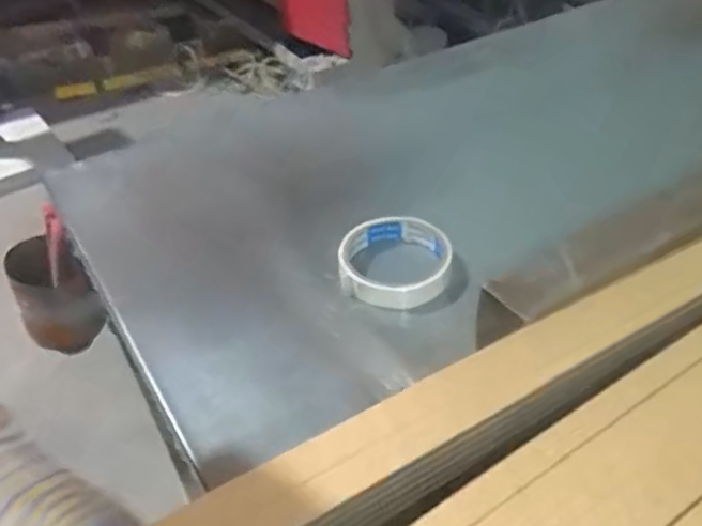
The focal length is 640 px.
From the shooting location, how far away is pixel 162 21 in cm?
271.0

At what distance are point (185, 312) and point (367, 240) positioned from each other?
0.15m

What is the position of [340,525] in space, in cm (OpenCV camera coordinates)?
(-0.4, 11.1, 27.0)

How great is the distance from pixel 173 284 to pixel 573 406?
0.32 m

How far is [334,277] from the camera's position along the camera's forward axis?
1.664 feet

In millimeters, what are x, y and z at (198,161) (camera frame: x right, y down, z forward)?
(-151, -101, 645)

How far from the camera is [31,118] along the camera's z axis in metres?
2.33

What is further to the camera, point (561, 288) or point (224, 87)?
point (224, 87)

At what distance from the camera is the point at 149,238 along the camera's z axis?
0.56m

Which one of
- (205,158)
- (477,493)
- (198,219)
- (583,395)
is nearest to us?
(477,493)

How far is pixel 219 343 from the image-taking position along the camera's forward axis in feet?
1.50

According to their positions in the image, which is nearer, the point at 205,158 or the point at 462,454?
the point at 462,454

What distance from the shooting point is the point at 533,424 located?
306 millimetres

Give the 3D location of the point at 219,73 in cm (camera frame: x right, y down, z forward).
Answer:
(-54.9, -79.9, 271.9)

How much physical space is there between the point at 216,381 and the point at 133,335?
0.277 feet

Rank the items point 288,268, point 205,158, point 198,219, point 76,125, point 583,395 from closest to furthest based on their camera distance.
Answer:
point 583,395
point 288,268
point 198,219
point 205,158
point 76,125

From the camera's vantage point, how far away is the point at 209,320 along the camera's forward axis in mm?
473

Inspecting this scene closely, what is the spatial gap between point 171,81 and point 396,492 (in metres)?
2.73

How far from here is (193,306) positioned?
489mm

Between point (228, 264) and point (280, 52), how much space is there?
8.029ft

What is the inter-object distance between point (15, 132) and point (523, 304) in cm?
237.4

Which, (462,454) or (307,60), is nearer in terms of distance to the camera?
(462,454)

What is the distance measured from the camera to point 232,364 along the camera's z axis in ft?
1.45
